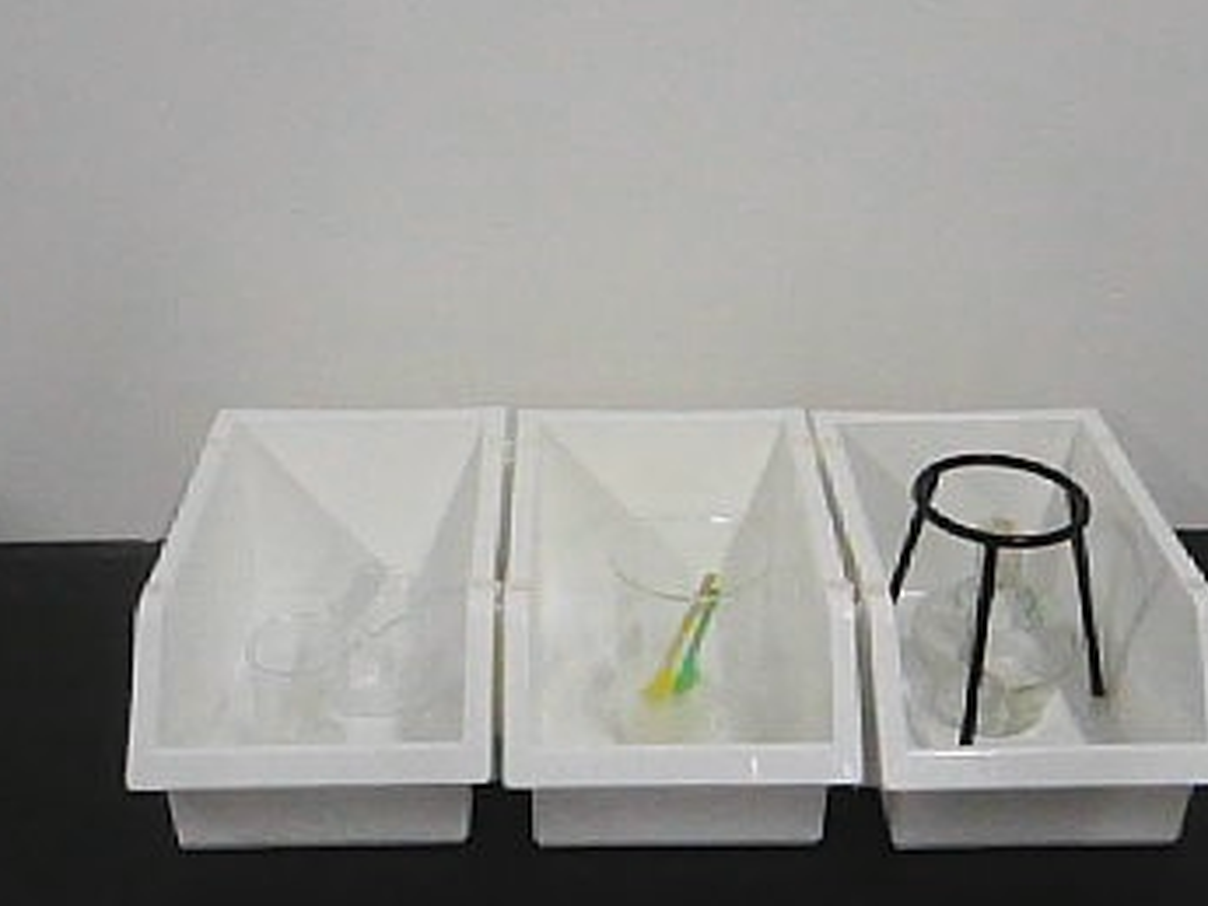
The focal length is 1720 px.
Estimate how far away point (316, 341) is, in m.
0.964
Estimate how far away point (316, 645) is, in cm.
89.7
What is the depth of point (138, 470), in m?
0.990
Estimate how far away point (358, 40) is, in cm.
89.7
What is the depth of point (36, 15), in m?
0.892
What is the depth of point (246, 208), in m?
0.929
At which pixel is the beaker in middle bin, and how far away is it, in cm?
(681, 589), 93.8 cm
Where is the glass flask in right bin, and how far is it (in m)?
(1020, 683), 0.863 m
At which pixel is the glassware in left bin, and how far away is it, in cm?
(344, 673), 87.6 cm
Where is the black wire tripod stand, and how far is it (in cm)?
(922, 491), 92.1 cm
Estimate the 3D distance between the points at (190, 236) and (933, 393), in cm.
42.3
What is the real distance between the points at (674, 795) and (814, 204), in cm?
34.3
